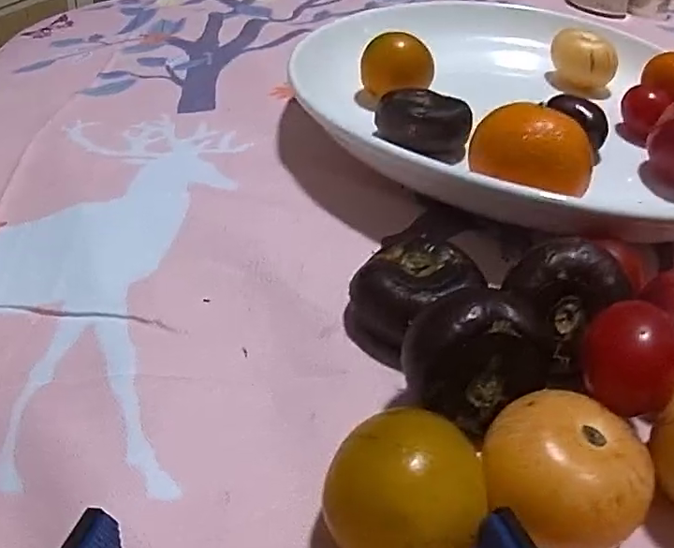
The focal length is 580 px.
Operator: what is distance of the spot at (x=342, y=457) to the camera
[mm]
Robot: 119mm
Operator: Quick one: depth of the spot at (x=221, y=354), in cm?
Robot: 17.6cm
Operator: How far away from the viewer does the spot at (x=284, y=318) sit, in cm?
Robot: 18.9cm
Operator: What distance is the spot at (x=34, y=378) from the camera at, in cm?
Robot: 16.9cm
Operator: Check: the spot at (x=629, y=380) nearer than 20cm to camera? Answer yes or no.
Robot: yes
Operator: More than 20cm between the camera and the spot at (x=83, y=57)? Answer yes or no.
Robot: yes
